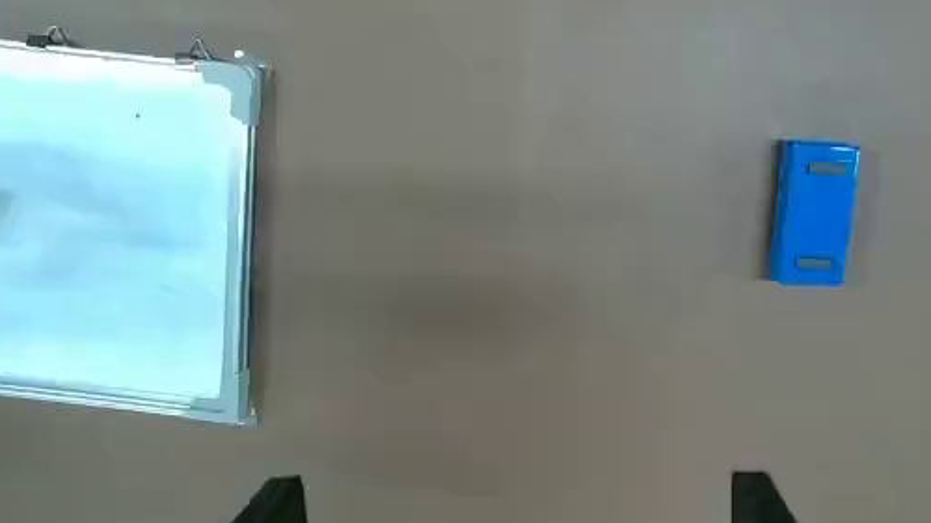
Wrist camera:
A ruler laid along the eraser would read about 11 cm.
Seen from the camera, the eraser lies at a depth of 54 cm.
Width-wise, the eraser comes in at 6 cm.
